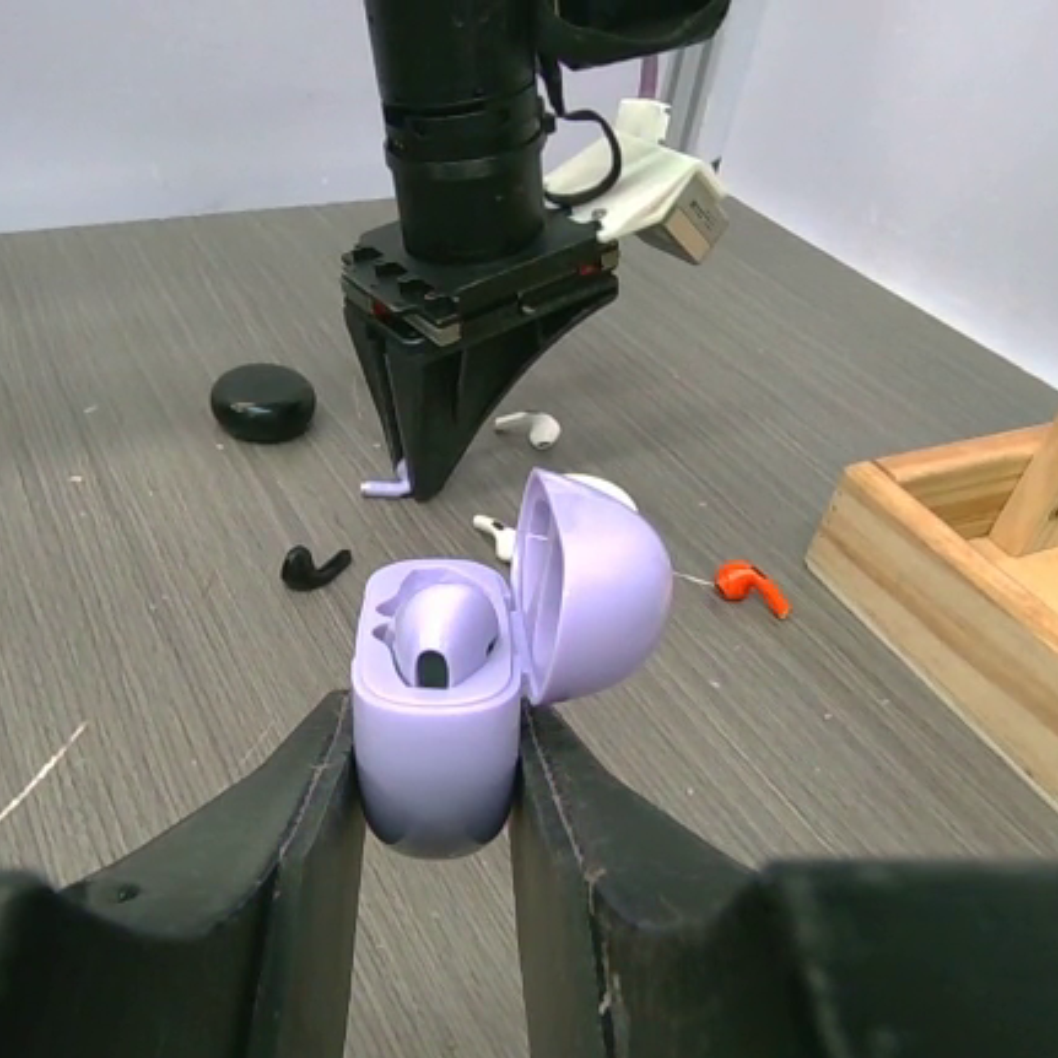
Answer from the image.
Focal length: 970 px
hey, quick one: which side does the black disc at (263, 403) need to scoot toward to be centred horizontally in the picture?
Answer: right
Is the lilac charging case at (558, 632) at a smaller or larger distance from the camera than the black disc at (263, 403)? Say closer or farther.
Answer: closer
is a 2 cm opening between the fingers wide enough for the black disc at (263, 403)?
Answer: no
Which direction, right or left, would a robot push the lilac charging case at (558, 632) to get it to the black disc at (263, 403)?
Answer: left
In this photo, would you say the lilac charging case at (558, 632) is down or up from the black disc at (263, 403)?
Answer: down
